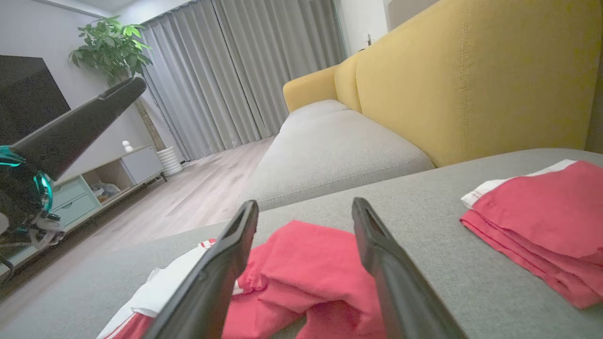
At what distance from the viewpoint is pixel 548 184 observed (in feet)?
0.741

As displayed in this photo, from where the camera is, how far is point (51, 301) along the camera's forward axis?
40.6 centimetres

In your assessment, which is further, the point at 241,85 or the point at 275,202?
the point at 241,85

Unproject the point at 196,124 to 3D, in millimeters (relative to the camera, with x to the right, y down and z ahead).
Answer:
(-1673, -1018, 3644)

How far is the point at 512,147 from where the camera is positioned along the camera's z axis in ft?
1.603

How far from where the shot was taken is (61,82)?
87.09 inches

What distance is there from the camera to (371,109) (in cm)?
123.5

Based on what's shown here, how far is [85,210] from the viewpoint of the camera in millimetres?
1888

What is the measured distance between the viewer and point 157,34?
3.165 metres

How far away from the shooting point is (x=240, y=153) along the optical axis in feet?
10.263

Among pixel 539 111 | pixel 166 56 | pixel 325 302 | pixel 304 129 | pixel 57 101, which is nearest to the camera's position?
pixel 325 302

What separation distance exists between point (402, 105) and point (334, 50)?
2975mm

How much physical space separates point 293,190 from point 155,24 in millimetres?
3935

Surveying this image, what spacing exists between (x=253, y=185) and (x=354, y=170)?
0.996ft

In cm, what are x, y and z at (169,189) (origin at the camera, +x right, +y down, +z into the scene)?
(-143.2, 1.5, 248.8)

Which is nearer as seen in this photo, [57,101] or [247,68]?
[57,101]

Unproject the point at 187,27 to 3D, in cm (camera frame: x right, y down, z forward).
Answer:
(-158.1, -222.4, 313.3)

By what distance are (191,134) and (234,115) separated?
0.787 meters

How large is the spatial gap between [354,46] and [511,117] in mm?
2584

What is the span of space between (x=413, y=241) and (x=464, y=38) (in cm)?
44.0

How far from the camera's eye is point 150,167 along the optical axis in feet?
8.737

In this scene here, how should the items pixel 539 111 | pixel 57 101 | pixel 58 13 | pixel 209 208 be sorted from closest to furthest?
pixel 539 111 → pixel 209 208 → pixel 57 101 → pixel 58 13

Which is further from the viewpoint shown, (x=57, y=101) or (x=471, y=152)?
(x=57, y=101)
